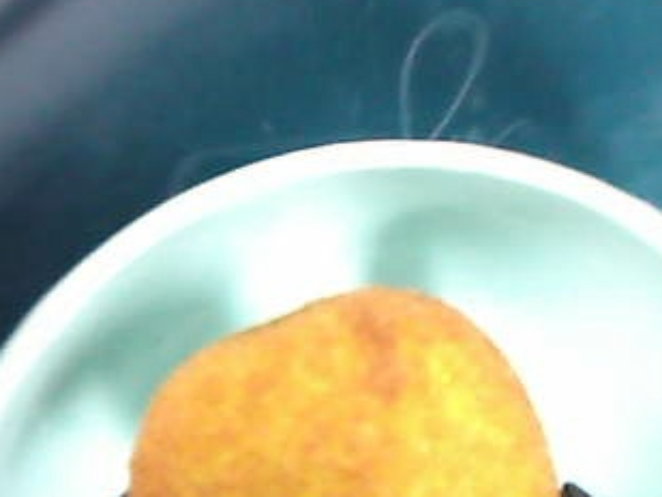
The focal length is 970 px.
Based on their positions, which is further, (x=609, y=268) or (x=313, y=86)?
(x=313, y=86)

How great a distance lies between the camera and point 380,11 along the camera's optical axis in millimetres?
181

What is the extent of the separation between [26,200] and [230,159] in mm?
39

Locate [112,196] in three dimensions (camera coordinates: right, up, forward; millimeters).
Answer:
(-41, 10, 184)

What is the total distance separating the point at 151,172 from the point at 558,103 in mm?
77

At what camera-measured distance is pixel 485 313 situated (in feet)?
0.53

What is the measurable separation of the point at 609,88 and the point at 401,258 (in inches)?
2.30

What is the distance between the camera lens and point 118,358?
14.7 cm

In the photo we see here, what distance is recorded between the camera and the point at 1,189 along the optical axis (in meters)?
0.18

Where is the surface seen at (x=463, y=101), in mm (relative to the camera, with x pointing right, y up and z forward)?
(25, 27, 182)

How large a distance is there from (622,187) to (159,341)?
0.09m

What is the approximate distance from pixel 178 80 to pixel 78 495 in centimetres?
7.7

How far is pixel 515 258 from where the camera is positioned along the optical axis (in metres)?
0.15

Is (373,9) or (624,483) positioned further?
(373,9)

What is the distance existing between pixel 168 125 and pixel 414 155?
7.1cm

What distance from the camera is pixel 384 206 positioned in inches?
5.45

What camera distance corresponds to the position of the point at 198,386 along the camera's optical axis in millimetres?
117

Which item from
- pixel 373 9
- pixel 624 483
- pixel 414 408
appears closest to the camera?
pixel 414 408

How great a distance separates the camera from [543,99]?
18.2 cm

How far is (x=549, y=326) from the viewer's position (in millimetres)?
157

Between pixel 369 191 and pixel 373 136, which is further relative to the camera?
pixel 373 136

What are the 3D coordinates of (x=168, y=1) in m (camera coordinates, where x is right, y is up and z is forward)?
(-0.030, 0.045, 0.181)

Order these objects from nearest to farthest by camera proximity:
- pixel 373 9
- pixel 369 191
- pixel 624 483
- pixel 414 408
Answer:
pixel 414 408 < pixel 369 191 < pixel 624 483 < pixel 373 9
